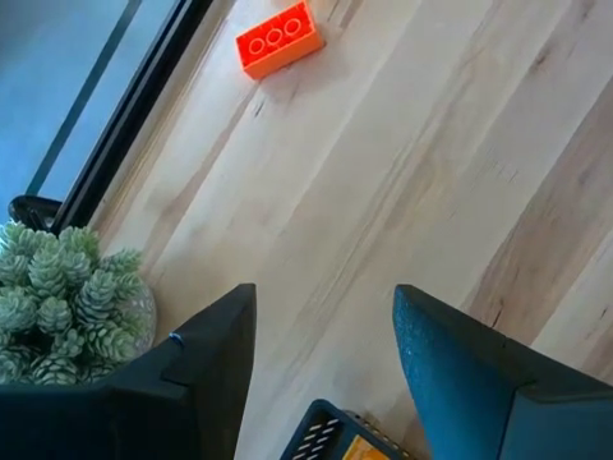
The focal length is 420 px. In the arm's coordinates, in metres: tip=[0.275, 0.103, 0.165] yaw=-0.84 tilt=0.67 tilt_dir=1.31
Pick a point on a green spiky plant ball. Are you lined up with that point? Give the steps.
Green spiky plant ball: at (35, 300)
Where the gripper would land if it went straight down: (420, 312)
Error right in the picture ~ -0.207 m
Error up in the picture ~ 0.007 m
Picture right, in the arm's axes = (cos(yaw), sin(yaw)) = (cos(-0.84), sin(-0.84)) = (0.667, -0.745)
Picture up, in the arm's axes = (-sin(yaw), cos(yaw)) = (0.745, 0.667)
Move = error right * picture right + error up * picture up = -0.207 * (0.667, -0.745) + 0.007 * (0.745, 0.667) = (-0.133, 0.159) m
Target = tip + move = (0.275, 0.103) + (-0.133, 0.159) = (0.142, 0.262) m
Distance to move = sqrt((-0.133)**2 + 0.159**2) = 0.207 m
Lined up (within 0.02 m)? 0.207 >= 0.02, so no
